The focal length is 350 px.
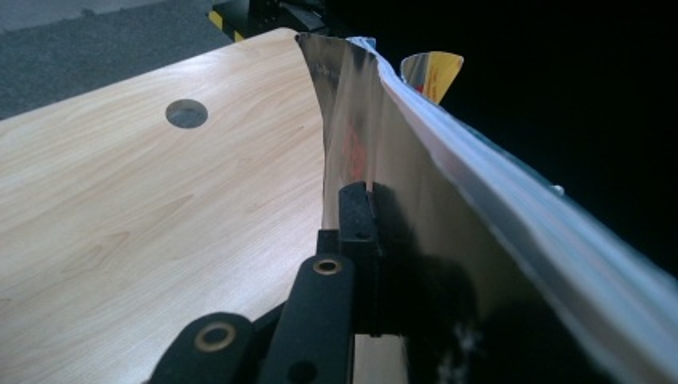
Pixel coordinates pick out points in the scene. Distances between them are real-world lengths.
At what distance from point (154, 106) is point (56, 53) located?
108.0 cm

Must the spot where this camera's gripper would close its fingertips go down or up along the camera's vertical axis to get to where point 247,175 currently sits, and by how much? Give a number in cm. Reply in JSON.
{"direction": "up", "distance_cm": 2.8}

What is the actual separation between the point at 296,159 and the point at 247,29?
125.4cm

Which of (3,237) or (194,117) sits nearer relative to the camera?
(3,237)

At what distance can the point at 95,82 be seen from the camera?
3.744ft

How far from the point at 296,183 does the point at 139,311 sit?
0.695 ft

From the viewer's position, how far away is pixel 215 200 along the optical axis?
390 millimetres

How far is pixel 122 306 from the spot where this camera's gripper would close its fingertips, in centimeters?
30.2

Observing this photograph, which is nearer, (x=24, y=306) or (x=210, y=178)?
(x=24, y=306)

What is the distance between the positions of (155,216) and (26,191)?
0.12 m

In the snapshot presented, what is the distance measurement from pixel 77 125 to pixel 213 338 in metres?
0.44

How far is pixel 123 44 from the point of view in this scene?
1256 millimetres

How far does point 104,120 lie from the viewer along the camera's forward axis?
0.40 meters

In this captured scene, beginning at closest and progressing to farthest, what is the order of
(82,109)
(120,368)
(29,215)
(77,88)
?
(120,368), (29,215), (82,109), (77,88)

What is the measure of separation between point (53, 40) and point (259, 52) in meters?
1.11

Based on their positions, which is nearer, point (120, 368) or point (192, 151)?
point (120, 368)

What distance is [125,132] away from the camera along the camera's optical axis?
0.40 m

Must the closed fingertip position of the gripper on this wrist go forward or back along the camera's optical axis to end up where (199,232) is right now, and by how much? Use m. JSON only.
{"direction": "forward", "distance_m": 0.253}

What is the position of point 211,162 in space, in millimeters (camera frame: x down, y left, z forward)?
(-36, 152, 413)

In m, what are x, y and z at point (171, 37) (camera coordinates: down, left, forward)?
(-0.603, 0.653, 1.343)

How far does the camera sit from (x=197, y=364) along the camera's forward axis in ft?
0.17

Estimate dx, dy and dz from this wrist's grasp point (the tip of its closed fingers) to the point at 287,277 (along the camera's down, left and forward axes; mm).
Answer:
(83, 65, 255)

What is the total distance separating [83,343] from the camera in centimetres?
29.1

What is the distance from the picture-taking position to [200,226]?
37.0 centimetres

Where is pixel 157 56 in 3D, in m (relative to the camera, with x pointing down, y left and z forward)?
(-0.500, 0.672, 1.272)

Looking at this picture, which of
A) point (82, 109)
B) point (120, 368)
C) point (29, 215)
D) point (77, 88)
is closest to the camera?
point (120, 368)

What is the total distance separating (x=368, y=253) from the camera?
81 millimetres
